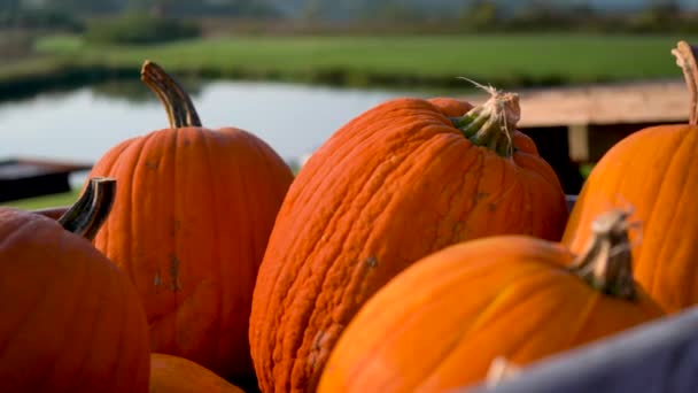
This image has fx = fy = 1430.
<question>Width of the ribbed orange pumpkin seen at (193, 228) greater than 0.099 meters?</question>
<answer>yes</answer>
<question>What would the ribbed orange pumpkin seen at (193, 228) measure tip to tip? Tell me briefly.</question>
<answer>That's around 0.41 meters.</answer>
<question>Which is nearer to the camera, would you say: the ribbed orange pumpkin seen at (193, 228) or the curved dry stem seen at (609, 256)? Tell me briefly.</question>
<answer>The curved dry stem, it seems.</answer>
